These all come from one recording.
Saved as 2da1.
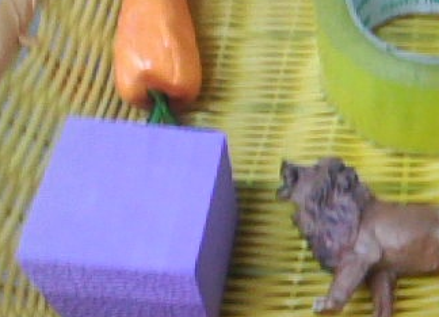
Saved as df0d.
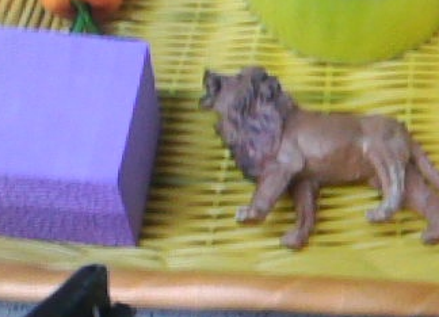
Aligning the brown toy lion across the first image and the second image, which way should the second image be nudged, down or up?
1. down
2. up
1. down
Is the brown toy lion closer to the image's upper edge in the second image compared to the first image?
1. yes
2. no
1. yes
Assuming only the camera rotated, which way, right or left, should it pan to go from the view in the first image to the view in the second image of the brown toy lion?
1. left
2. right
2. right
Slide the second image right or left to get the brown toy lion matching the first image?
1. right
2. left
1. right
